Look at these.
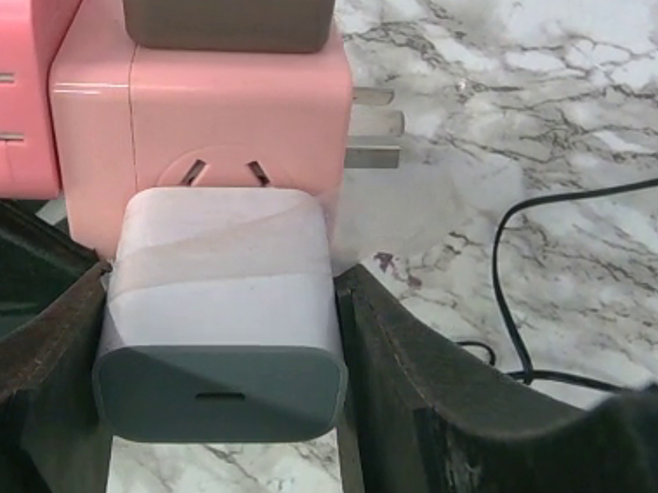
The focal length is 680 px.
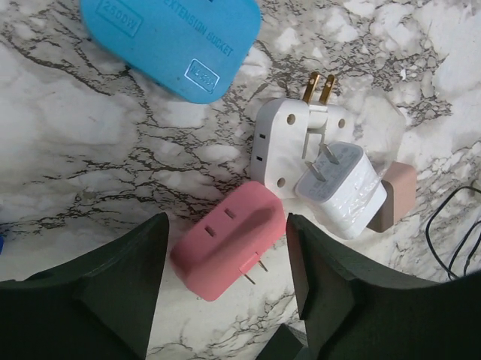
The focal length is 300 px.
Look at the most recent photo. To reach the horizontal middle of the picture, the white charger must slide left.
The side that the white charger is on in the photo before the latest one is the left.
